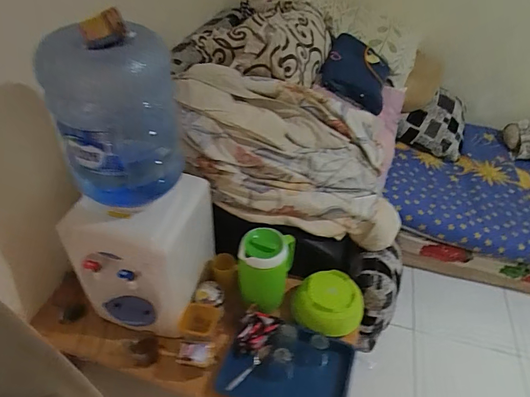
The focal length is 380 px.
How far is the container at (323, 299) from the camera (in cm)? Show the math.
Edges: (290, 303), (364, 303)
True size: about 23.3 cm
Size in pixels = 364 - 290 = 74 px
Distance from the camera = focal length * true size / size in pixels = 380 * 23.3 / 74 = 119.6 cm
